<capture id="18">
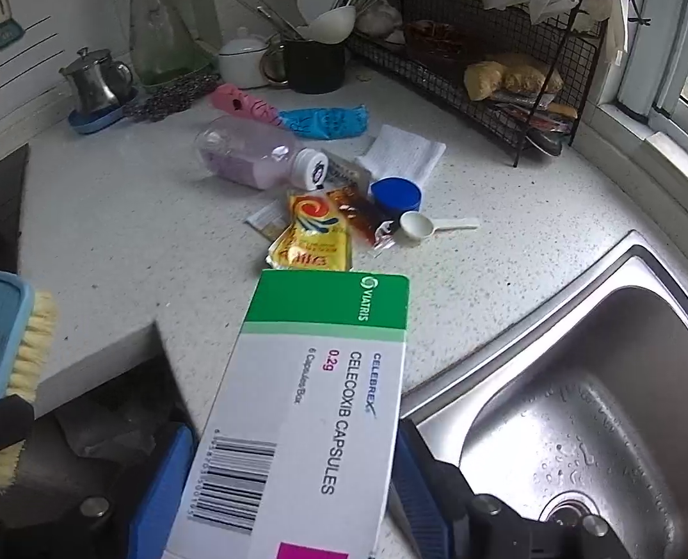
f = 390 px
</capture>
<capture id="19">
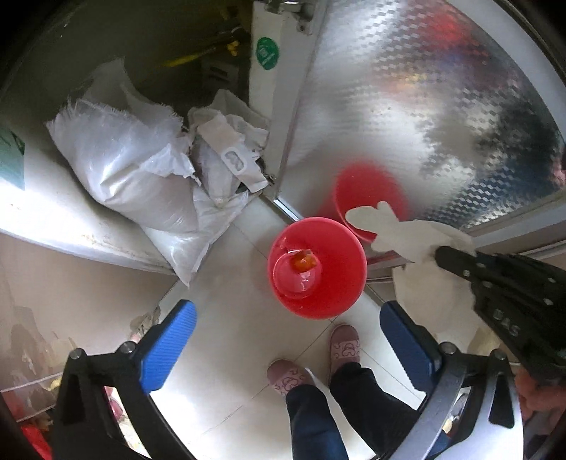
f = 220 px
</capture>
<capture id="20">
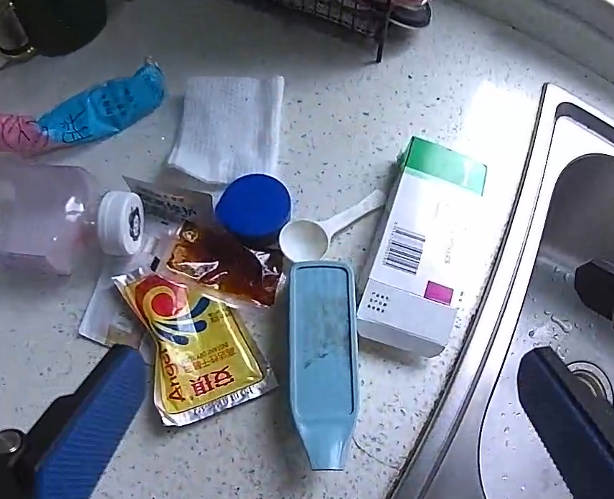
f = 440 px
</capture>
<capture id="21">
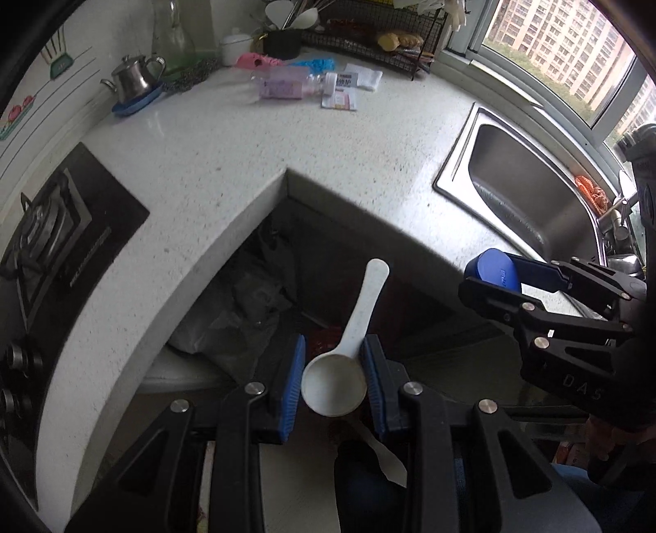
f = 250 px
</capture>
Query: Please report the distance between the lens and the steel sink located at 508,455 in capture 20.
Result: 22.7 centimeters
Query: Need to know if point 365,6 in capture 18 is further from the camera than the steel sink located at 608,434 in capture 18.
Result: Yes
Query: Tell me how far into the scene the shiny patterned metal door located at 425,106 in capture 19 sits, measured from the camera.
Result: 15.4 centimeters
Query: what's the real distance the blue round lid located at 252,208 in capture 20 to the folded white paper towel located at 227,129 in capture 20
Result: 7.5 centimeters
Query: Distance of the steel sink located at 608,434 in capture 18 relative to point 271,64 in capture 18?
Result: 68.6 centimeters
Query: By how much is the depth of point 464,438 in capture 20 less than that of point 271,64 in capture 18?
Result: 25.9 centimeters
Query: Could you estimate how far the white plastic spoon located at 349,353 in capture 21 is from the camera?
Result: 11.6 centimeters
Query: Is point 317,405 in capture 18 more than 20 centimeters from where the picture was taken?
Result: No
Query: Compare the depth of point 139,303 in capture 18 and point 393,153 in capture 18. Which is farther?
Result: Point 393,153 in capture 18
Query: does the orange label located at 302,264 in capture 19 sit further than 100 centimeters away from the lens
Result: No
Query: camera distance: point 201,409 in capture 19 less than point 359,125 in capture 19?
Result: No
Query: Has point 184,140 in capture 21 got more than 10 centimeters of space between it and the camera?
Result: Yes
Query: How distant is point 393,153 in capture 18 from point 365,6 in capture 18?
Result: 28.4 centimeters
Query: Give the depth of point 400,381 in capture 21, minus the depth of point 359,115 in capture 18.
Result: -33.3 centimeters
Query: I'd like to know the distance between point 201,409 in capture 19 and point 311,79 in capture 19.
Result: 91.7 centimeters
